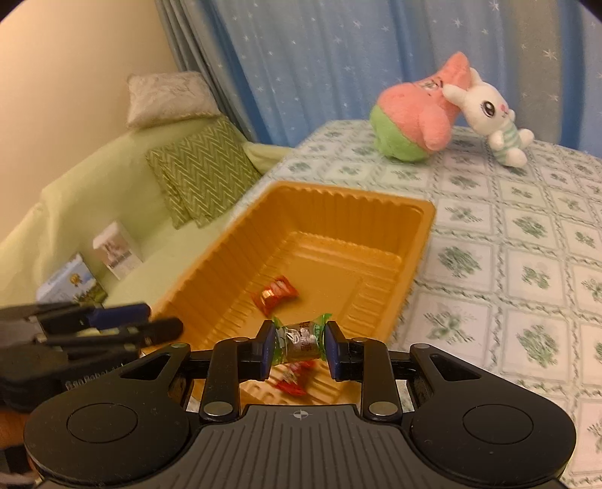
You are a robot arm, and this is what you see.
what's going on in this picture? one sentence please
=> a black gripper is holding a small wrapped candy over an orange plastic bin on a table, with a light green sofa, blue curtains and some plush toys in the background.
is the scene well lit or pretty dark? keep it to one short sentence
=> it's well lit, with soft, even light.
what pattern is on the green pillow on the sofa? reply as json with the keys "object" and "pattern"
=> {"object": "green pillow", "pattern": "zigzag"}
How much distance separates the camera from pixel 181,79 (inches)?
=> 42.4
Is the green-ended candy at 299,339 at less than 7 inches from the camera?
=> Yes.
